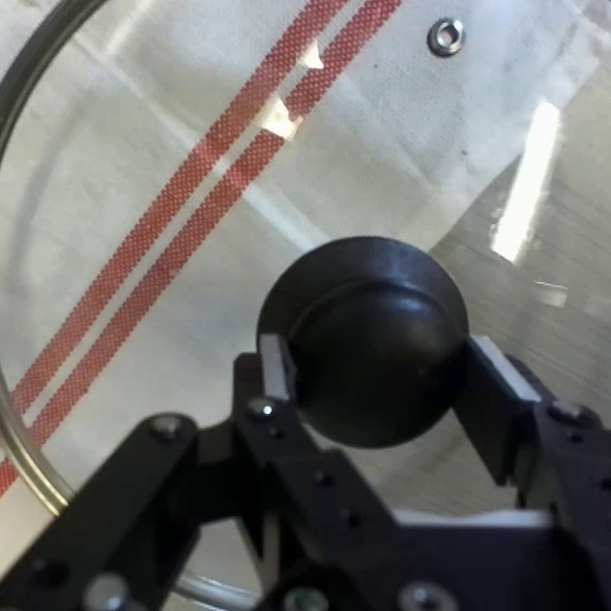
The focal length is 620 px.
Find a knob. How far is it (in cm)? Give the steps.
Location: (365, 334)
Edges: (321, 246), (425, 431)
Size in pixels = √((425 - 321)² + (431 - 246)²) = 212 px
True size ≈ 5.8 cm
Depth = focal length × true size / size in pixels = 620 × 5.8 / 212 = 17.0 cm
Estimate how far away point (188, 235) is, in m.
0.24
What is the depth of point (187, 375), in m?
0.26
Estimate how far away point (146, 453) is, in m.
0.11
